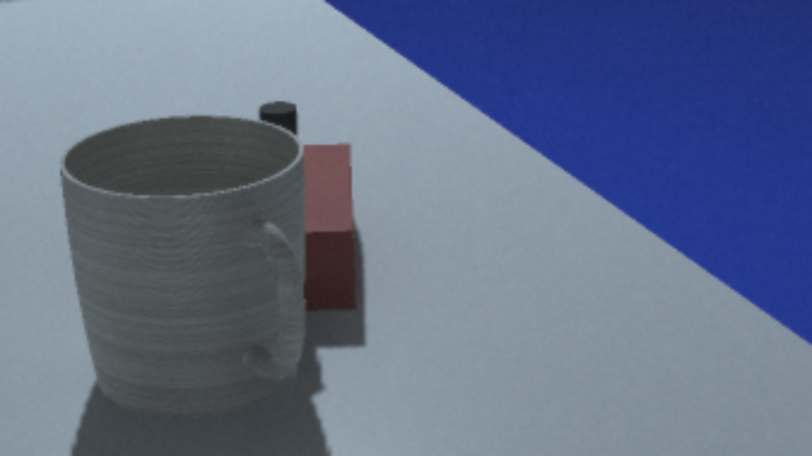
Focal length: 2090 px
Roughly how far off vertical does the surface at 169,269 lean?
2 deg

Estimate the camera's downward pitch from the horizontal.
22 deg

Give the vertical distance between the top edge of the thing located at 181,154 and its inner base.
9.0 centimeters

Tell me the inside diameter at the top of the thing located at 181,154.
9.5 centimeters

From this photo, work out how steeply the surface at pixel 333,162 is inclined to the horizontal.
0 deg

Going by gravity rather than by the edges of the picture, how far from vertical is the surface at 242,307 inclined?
4 deg

